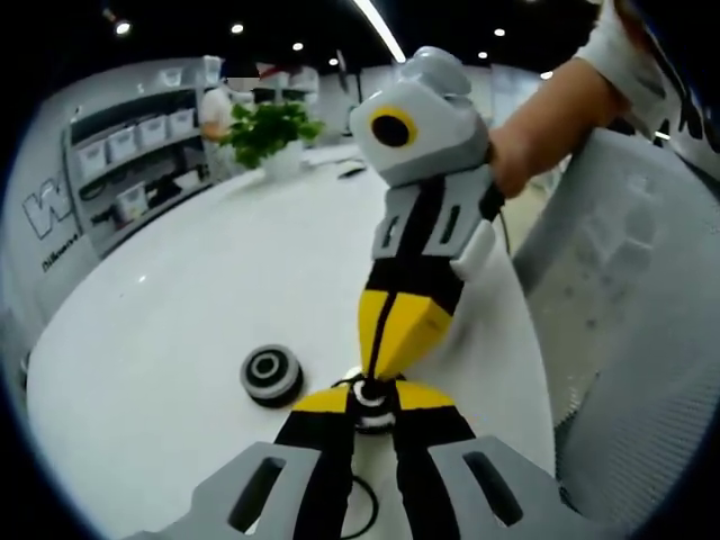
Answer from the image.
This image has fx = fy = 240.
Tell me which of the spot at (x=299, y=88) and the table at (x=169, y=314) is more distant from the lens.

spot at (x=299, y=88)

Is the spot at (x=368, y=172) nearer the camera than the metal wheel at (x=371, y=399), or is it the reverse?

metal wheel at (x=371, y=399)

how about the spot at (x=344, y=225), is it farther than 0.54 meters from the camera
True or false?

false

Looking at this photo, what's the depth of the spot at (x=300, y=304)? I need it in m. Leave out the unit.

0.213

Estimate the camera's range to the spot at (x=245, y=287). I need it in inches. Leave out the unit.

9.5

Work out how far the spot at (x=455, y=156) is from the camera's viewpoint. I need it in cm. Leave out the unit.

11.8

